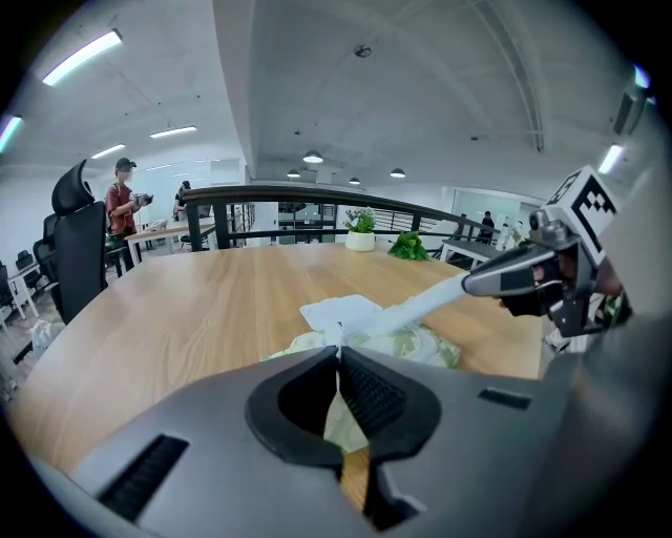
| sensor-to-white wet wipe distance (centimeters) | 16 |
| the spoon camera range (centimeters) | Can't see any spoon |
| farther from camera (the spot at pixel [222, 191] vs the spot at pixel [412, 148]) | spot at pixel [412, 148] |
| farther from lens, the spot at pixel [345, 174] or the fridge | Not visible |
